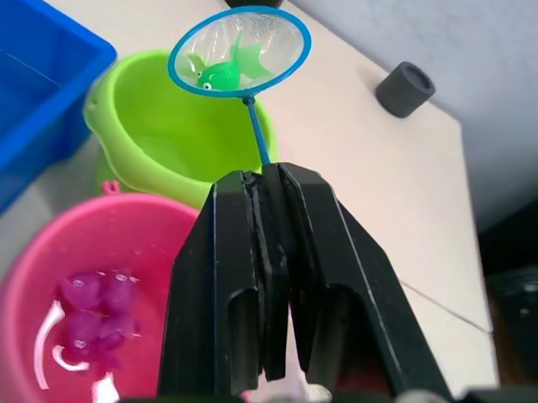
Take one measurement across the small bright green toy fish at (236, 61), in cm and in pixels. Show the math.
True size ≈ 3.6 cm
Edge pixels: (198, 78), (260, 52)
Apparent size = √((260 - 198)² + (78 - 52)²) = 67 px
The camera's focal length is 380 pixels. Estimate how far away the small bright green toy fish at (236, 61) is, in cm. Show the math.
Distance from the camera = focal length · true size / apparent size = 380 · 3.6 / 67 = 20.4 cm
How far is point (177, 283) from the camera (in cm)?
6.1
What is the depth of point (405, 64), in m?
0.57
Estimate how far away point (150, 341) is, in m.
0.22
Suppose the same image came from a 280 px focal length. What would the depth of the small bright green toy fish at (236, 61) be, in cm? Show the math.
Distance from the camera = focal length · true size / apparent size = 280 · 3.6 / 67 = 15.0 cm
